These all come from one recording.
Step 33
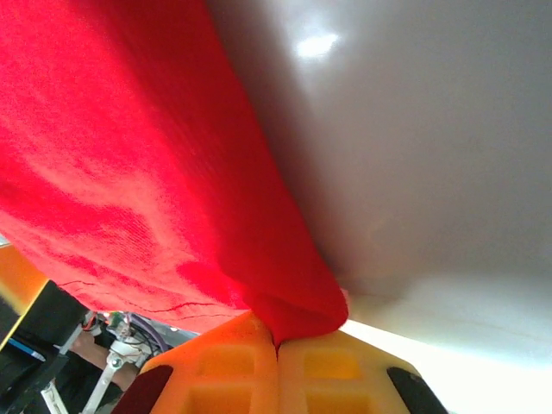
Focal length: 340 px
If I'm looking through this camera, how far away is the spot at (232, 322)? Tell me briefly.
Roughly 8 cm from the viewpoint.
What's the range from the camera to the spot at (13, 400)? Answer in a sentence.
The depth is 28 cm.
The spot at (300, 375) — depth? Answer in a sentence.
It's about 6 cm away.
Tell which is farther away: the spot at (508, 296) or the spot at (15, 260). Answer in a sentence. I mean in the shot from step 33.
The spot at (15, 260) is the more distant one.
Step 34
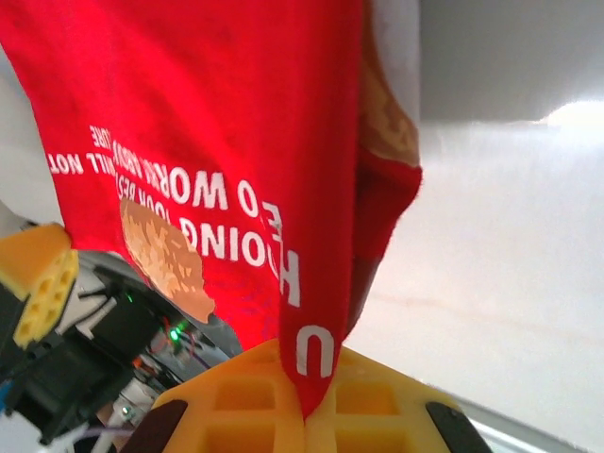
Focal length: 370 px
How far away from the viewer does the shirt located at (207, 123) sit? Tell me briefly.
Around 11 cm.
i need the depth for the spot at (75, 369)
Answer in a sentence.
It's 36 cm away.
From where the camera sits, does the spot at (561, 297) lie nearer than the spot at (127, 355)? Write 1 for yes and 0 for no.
1
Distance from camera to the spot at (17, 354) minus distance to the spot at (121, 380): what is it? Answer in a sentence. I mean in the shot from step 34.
I'd say -20 cm.
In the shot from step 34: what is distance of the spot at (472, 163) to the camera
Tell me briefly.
Close to 11 cm.
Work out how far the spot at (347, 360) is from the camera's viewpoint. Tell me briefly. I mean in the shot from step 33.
Roughly 7 cm from the viewpoint.
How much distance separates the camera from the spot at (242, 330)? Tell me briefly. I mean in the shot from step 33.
Maybe 8 cm.
